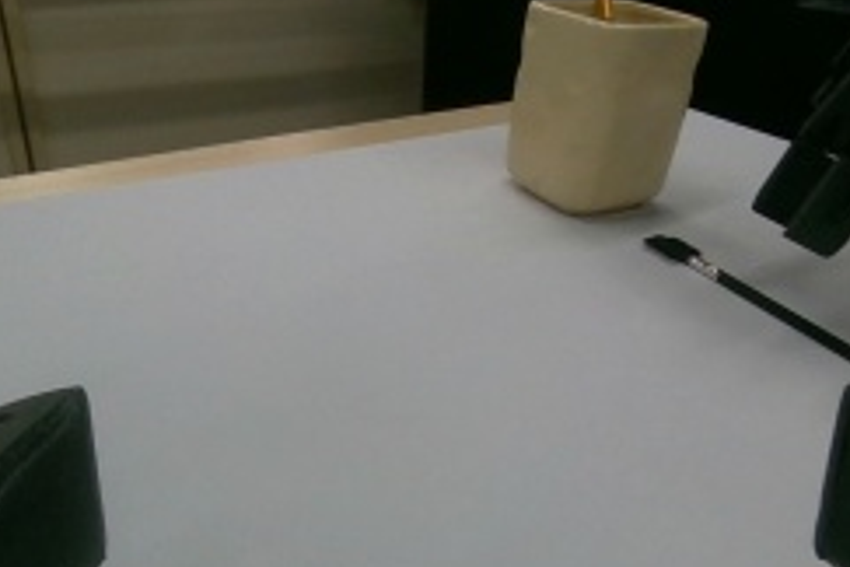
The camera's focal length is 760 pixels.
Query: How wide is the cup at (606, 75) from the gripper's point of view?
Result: Approx. 9.9 centimeters
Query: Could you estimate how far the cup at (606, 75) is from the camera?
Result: Approx. 41.2 centimeters
